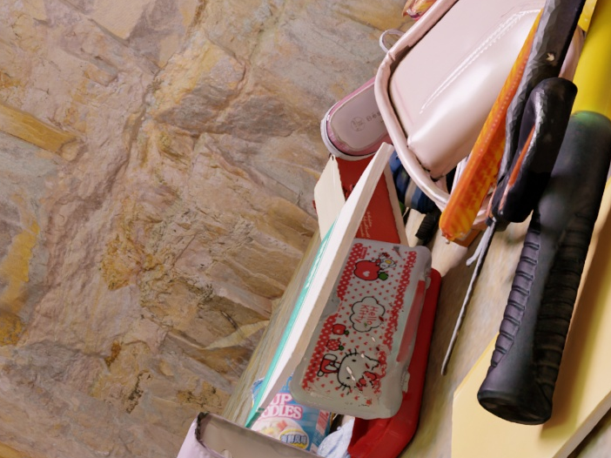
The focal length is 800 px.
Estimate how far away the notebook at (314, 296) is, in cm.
63.0
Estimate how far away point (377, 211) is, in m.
0.782
